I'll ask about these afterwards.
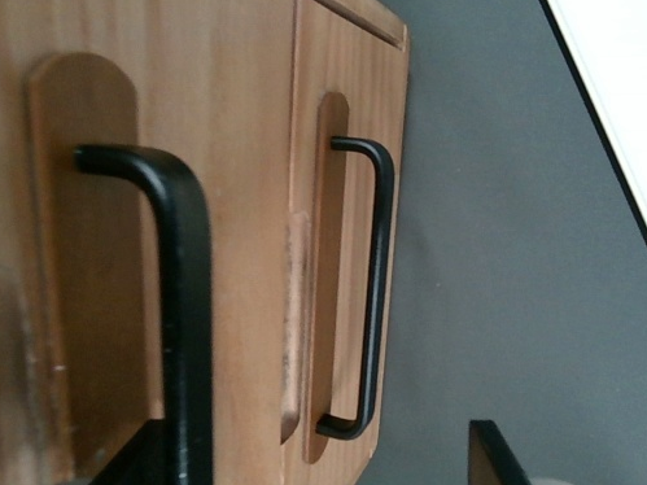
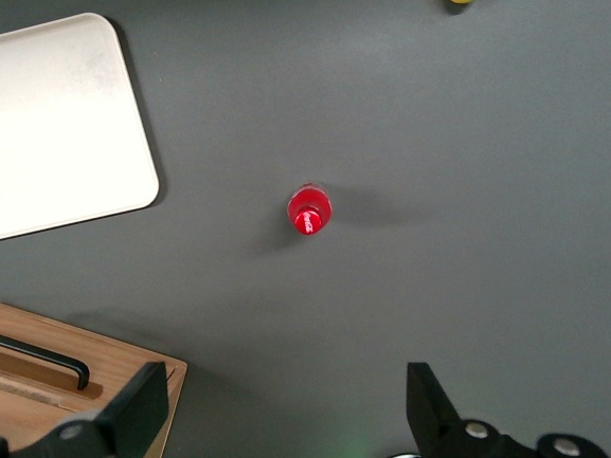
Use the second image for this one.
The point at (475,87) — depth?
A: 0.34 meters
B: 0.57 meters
B
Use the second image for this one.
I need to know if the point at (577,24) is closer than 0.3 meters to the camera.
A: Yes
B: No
B
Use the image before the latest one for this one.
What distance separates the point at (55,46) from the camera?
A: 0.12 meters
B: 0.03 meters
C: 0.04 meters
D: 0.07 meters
A
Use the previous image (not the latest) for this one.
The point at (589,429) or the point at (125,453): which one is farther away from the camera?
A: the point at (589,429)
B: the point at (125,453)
A
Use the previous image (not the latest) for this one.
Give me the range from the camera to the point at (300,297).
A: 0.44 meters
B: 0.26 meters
B
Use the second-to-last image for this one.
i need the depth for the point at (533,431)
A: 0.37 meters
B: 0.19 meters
A
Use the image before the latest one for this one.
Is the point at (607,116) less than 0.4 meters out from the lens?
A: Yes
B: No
A
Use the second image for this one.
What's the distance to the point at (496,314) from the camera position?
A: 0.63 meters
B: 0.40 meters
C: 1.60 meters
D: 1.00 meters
A
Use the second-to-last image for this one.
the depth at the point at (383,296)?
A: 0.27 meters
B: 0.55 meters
A
